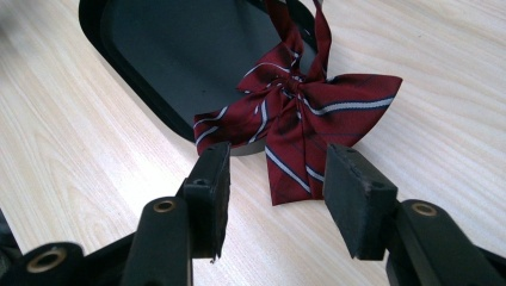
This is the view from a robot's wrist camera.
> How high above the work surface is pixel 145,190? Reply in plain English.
Measured up from the work surface, pixel 145,190 is at 0.0 inches.
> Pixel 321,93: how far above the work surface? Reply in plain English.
Measured up from the work surface, pixel 321,93 is at 2.1 inches.
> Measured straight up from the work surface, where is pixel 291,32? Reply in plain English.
Relative to the work surface, the height of pixel 291,32 is 1.7 inches.
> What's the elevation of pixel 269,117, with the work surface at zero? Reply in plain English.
Pixel 269,117 is 0.9 inches above the work surface.
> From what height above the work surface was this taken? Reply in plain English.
The camera is 8.2 inches above the work surface.
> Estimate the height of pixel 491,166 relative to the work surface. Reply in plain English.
Relative to the work surface, the height of pixel 491,166 is 0.0 inches.
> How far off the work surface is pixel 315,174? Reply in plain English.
Relative to the work surface, the height of pixel 315,174 is 1.1 inches.
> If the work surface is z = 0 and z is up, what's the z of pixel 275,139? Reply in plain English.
Measured up from the work surface, pixel 275,139 is at 1.3 inches.
